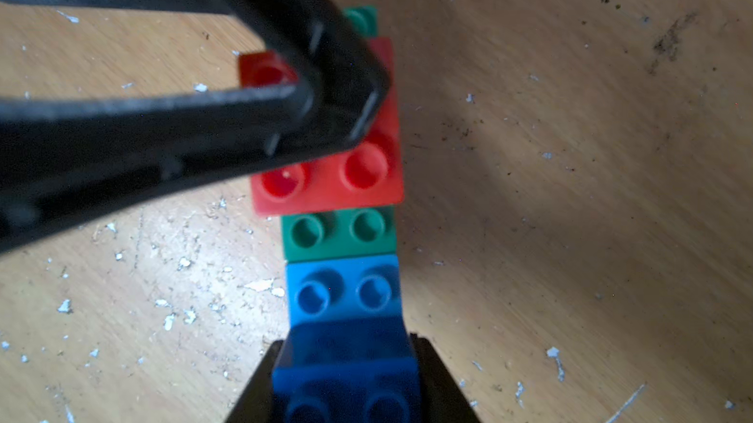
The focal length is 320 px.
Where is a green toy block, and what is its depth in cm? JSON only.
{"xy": [353, 232], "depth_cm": 8.4}
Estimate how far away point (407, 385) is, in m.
0.068
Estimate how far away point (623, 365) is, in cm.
15.7
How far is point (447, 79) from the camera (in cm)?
16.0
